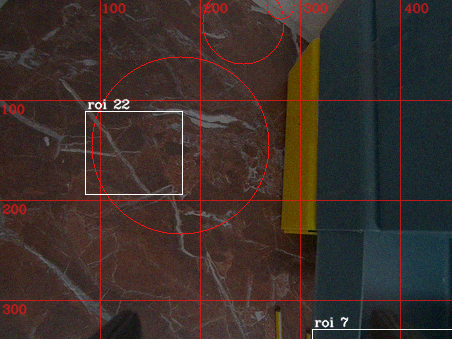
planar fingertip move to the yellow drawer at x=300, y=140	Right 5 centimeters, then up 1 centimeter
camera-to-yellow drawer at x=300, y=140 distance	27 centimeters
